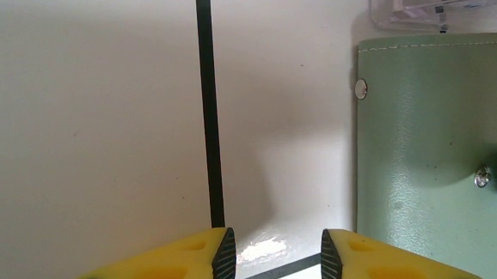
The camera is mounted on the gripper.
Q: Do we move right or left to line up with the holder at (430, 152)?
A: I'm going with right.
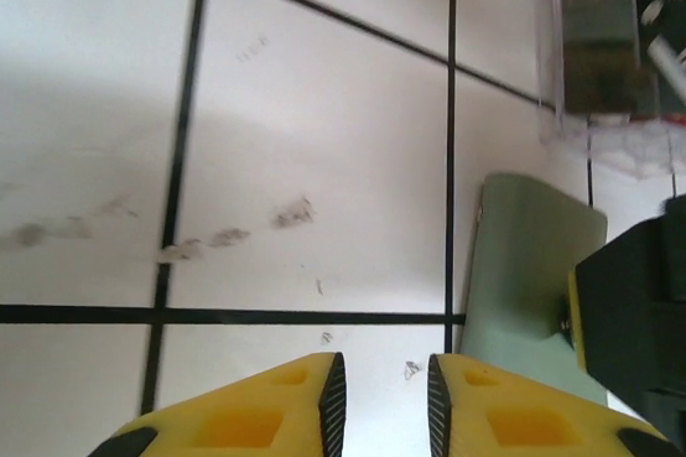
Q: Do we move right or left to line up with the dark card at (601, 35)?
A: I'm going with right.
